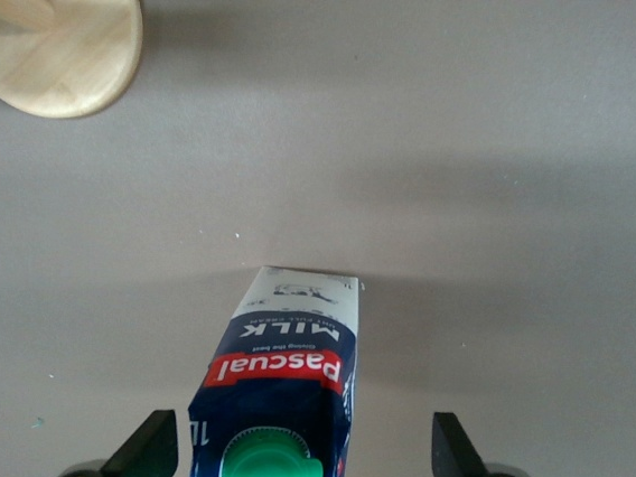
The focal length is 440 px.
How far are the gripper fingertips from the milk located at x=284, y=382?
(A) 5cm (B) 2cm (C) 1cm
(B)
